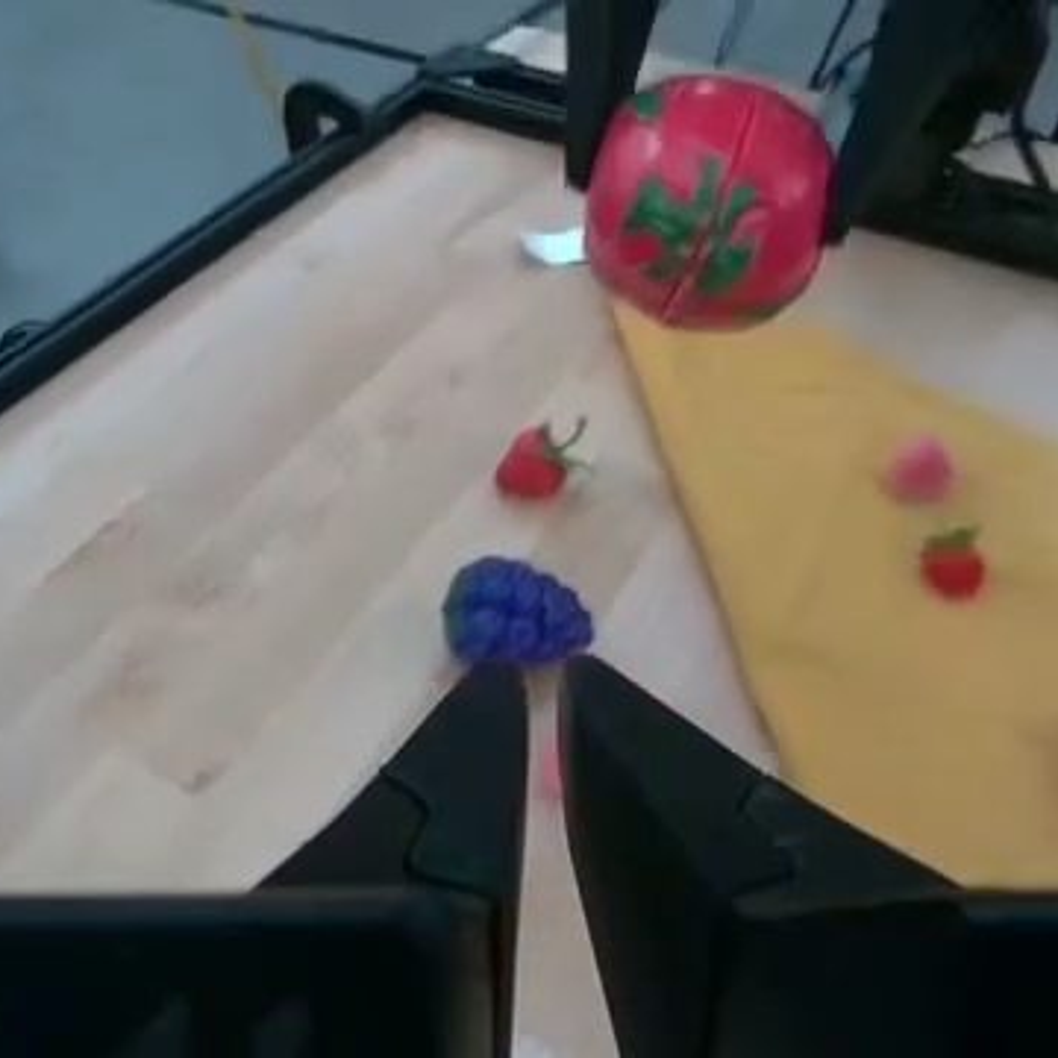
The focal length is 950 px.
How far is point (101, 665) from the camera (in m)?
0.413
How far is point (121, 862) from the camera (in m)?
0.354
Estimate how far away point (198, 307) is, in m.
0.588
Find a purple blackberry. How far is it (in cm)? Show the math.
Location: (518, 618)
Edges: (442, 609), (586, 609)
Apparent size = 586 - 442 = 144 px
Actual size ≈ 6.0 cm
Distance = focal length * actual size / apparent size = 950 * 6.0 / 144 = 39.6 cm
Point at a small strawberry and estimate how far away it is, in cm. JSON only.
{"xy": [539, 465], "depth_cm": 46.1}
